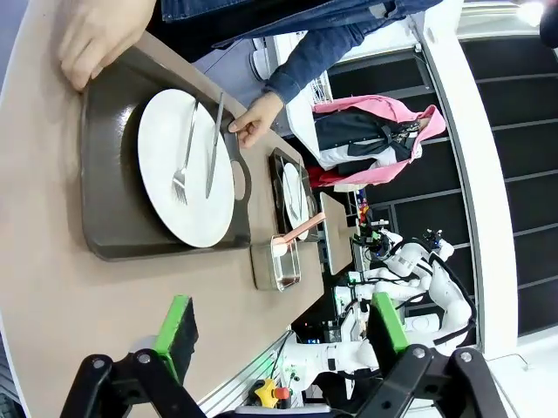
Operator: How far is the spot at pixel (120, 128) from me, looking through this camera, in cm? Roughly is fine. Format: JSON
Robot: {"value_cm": 37}
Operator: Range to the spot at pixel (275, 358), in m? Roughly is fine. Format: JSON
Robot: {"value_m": 1.04}
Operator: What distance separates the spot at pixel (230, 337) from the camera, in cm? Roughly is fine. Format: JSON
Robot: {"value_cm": 53}
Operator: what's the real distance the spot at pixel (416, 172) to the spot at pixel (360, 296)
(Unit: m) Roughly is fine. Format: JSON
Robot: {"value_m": 2.70}
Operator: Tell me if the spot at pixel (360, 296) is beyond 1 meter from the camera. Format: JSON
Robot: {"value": true}
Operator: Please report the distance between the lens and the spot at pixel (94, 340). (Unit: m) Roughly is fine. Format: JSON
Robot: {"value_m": 0.27}
